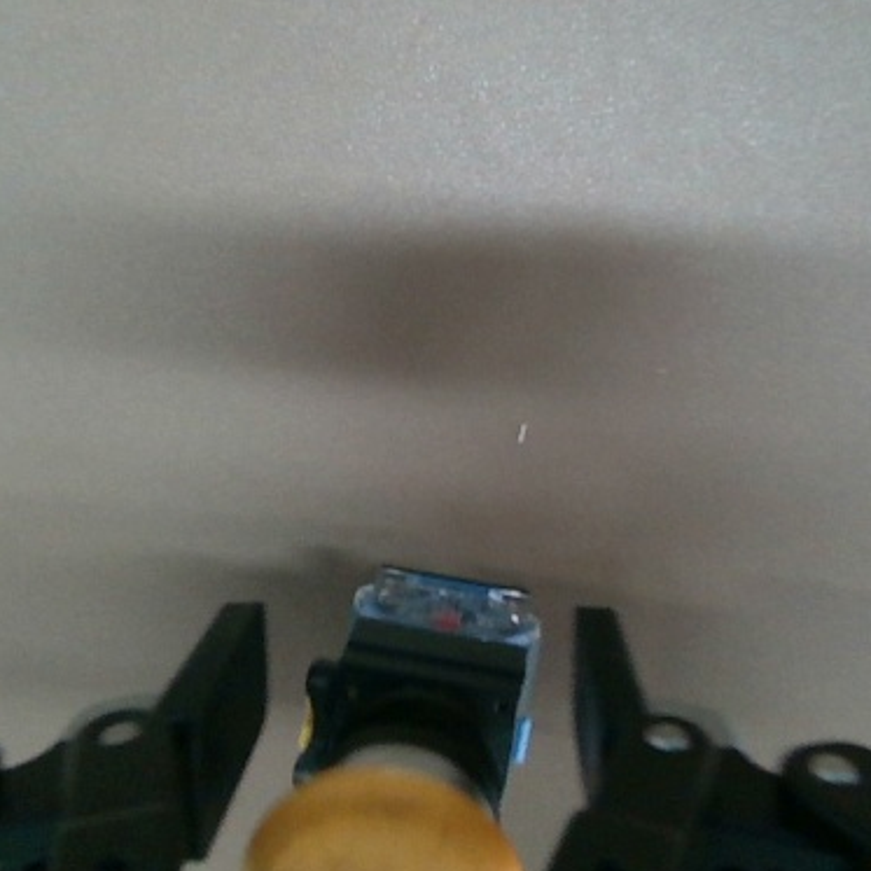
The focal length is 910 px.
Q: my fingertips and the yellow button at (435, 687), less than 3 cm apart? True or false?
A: true
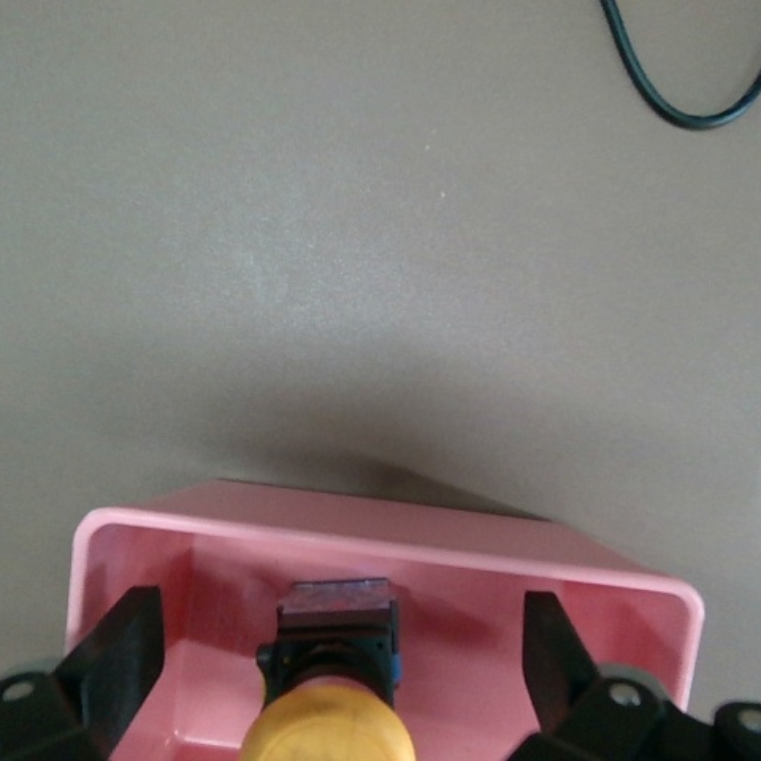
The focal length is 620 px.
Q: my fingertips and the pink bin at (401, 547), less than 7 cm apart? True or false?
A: true
